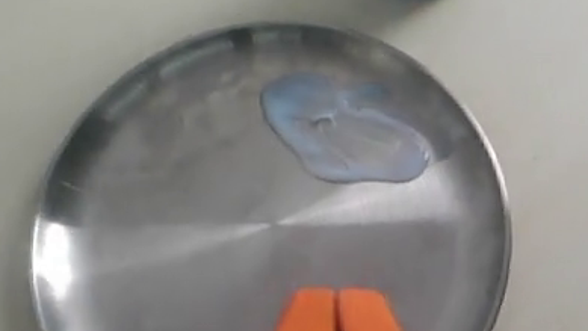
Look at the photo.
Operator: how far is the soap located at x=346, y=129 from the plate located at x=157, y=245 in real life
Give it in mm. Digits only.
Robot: 129
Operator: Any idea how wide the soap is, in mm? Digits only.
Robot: 87
